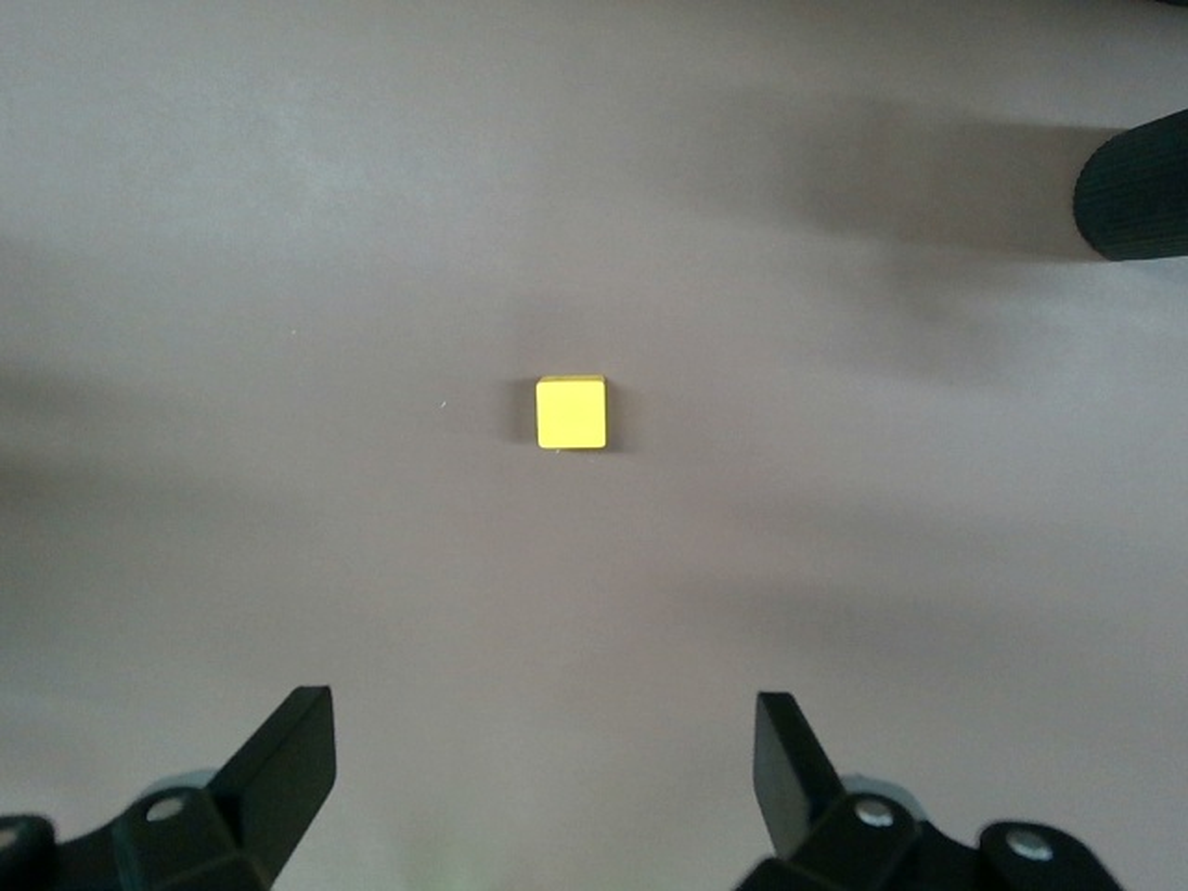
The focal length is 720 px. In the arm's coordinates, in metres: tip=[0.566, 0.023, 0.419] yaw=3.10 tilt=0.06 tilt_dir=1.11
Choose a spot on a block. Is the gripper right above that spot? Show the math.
Block: pixel (574, 411)
Going straight down, the gripper lands at: (590, 446)
Error right in the image ≈ -0.011 m
Error up in the image ≈ 0.027 m
Image right, in the arm's axes = (cos(yaw), sin(yaw)) = (cos(3.10), sin(3.10)) = (-0.999, 0.042)
Image up, in the arm's axes = (-sin(yaw), cos(yaw)) = (-0.042, -0.999)
Move = error right * image right + error up * image up = -0.011 * (-0.999, 0.042) + 0.027 * (-0.042, -0.999) = (0.010, -0.027) m
Target = tip + move = (0.566, 0.023) + (0.010, -0.027) = (0.576, -0.004) m
Distance to move = sqrt(0.010^2 + (-0.027)^2) = 0.029 m
Lined up (within 0.02 m)? 0.029 >= 0.02, so no
